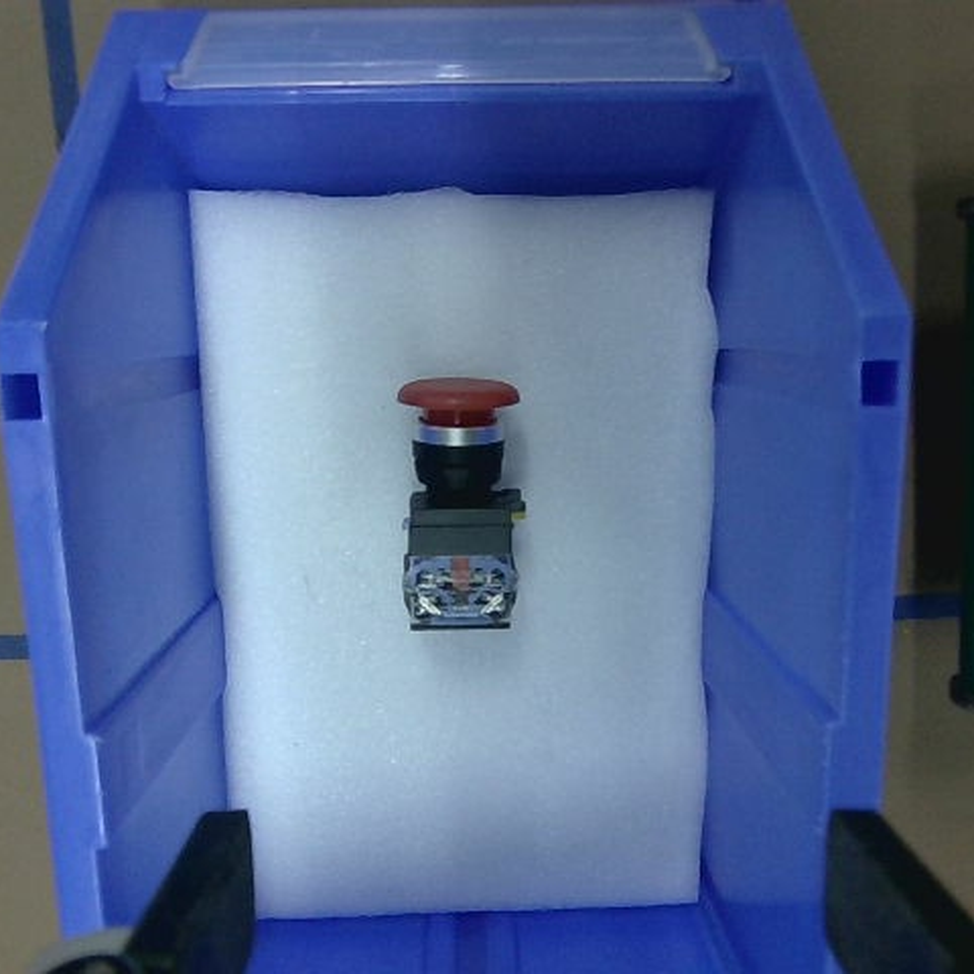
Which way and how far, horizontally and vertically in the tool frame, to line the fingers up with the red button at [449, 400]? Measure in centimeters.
It's 2.0cm to the left and 7.1cm up in the gripper's frame.
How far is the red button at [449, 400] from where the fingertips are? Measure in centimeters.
Looks like 15.1cm.
